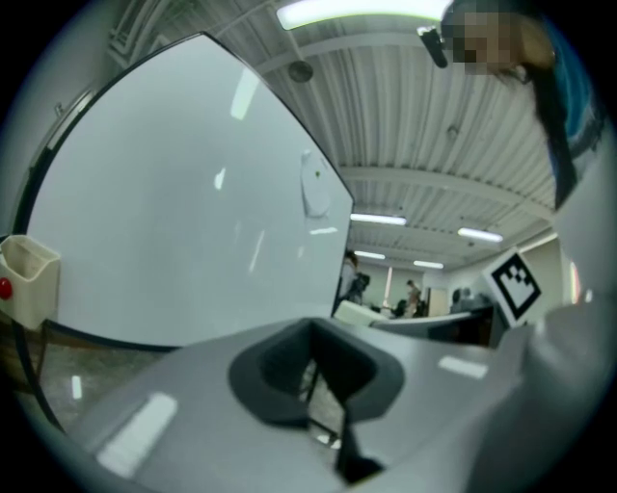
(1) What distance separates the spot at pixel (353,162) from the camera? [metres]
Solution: 2.16 metres
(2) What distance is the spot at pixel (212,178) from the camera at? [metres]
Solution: 0.31 metres
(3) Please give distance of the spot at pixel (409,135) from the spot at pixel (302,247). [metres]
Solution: 2.09 metres
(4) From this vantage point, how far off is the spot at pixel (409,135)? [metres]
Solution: 1.38 metres
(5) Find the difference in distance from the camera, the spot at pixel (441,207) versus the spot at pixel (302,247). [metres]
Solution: 1.82 metres
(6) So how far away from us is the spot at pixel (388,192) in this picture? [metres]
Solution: 2.60 metres
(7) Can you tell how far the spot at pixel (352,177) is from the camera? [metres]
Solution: 2.32 metres
